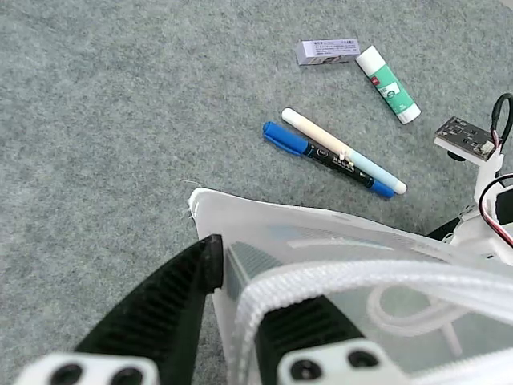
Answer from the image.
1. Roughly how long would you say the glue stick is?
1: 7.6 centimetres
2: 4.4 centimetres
1
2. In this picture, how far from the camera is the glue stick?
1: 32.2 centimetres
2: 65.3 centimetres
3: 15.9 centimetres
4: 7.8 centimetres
1
